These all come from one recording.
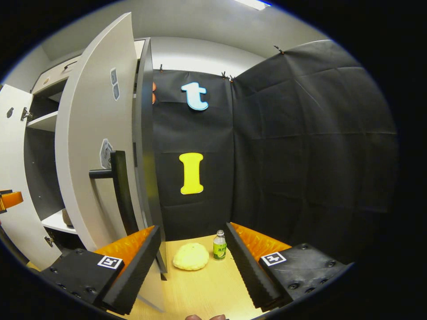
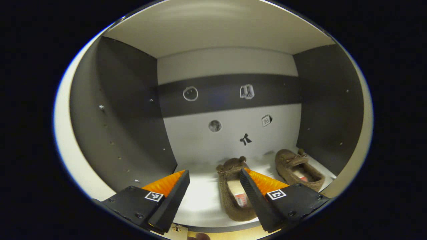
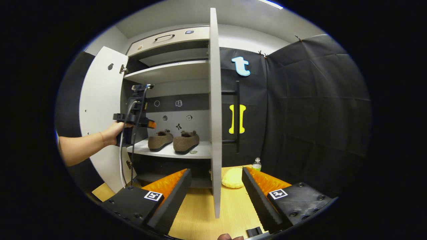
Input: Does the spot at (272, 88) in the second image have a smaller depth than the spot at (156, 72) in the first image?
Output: yes
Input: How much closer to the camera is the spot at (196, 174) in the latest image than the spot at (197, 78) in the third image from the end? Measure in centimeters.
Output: 46.6 centimeters
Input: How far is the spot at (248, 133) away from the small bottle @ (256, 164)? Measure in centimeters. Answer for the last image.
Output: approximately 53.2 centimeters
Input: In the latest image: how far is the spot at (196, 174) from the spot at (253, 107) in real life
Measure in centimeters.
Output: approximately 91.5 centimeters
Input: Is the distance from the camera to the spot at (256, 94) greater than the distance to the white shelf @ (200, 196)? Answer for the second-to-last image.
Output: yes
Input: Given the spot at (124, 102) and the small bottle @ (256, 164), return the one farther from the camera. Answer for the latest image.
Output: the small bottle @ (256, 164)
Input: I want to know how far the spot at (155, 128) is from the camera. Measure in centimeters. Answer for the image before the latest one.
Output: approximately 26.4 centimeters
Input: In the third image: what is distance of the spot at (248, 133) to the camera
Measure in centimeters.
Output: approximately 112.5 centimeters
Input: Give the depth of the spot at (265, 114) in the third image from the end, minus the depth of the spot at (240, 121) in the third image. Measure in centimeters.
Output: -23.4 centimeters
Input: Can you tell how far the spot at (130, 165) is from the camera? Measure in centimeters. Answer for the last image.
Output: approximately 41.2 centimeters
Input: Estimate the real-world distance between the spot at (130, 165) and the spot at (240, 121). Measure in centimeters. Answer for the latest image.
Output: approximately 105.4 centimeters
